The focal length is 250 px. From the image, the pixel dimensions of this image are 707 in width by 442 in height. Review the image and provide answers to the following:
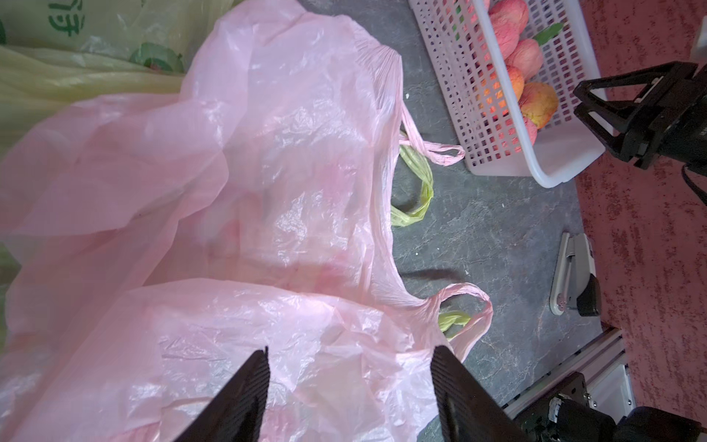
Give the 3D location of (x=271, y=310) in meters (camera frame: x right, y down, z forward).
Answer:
(-0.053, 0.057, 0.166)

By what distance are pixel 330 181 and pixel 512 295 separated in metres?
0.36

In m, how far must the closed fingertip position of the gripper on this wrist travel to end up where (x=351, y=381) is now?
0.10

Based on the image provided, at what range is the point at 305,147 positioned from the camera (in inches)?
8.56

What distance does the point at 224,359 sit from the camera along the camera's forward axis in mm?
161

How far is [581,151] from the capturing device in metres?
0.34

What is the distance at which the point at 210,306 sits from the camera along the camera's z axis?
0.15 meters

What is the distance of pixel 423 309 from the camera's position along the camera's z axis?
0.23m

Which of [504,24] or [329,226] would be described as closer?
[329,226]

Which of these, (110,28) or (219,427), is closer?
(219,427)

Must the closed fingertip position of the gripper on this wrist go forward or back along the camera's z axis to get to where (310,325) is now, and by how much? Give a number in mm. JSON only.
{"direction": "forward", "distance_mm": 89}

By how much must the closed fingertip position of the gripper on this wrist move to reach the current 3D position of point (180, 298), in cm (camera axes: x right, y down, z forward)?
(-9.8, -0.8, 4.8)

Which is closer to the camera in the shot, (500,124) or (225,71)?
(225,71)

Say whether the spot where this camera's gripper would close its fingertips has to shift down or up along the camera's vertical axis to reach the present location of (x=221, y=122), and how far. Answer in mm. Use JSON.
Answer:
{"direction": "up", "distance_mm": 98}

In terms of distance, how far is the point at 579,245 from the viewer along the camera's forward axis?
0.45 meters

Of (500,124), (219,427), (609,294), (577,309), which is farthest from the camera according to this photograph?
(609,294)

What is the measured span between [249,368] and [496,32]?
0.47 m

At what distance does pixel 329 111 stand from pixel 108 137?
145 mm

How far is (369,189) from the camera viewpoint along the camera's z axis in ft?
0.73

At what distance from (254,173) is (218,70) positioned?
0.09 metres

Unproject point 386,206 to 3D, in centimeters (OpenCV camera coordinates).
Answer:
(3.3, -1.1, 22.7)

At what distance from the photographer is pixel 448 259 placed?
1.117ft

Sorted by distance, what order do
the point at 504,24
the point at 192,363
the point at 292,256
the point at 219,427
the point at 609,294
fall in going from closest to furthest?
the point at 219,427
the point at 192,363
the point at 292,256
the point at 504,24
the point at 609,294

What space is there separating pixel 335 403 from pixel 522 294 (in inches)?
14.60

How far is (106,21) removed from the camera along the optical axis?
0.17 metres

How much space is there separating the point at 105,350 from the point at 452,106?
0.41 meters

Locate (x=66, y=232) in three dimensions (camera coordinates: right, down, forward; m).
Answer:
(-0.132, 0.006, 0.115)
